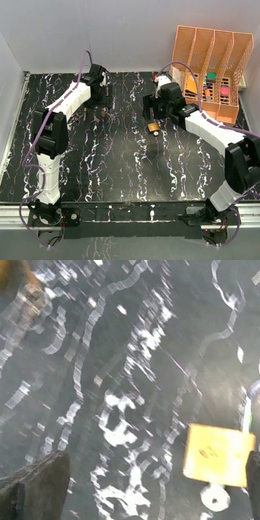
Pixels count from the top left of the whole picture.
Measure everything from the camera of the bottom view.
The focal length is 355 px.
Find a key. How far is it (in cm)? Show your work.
Pixel: (215, 497)
Endpoints: (207, 485), (223, 510)
Span in pixels = sqrt((223 - 207)^2 + (510 - 485)^2) = 30 px
Real span: about 2.2 cm
Distance = focal length * real span / span in pixels = 355 * 2.2 / 30 = 26.0 cm
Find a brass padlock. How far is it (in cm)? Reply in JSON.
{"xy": [218, 454], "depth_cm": 25.6}
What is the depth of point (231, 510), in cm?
27.1
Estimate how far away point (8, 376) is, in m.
0.306
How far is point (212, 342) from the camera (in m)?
0.276
